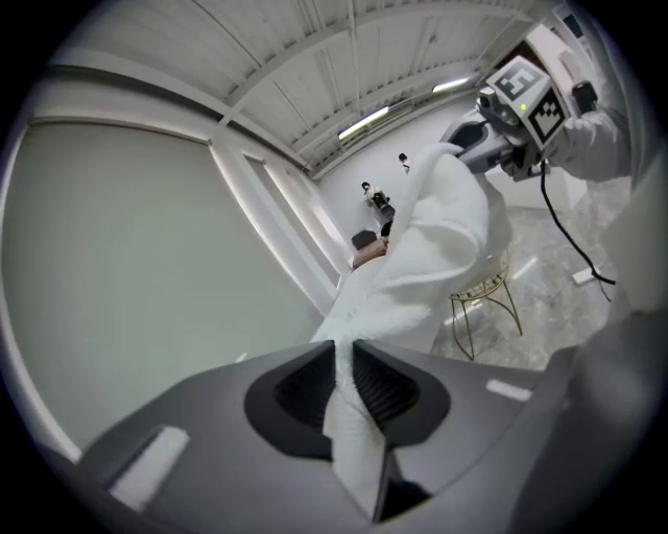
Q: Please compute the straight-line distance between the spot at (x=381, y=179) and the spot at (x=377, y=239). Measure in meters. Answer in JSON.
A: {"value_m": 2.149}
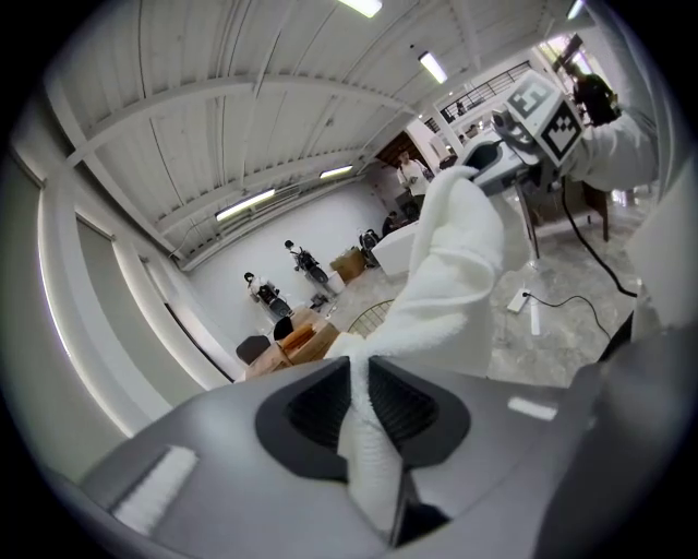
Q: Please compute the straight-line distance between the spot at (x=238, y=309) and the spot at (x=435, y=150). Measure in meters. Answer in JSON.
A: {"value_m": 7.105}
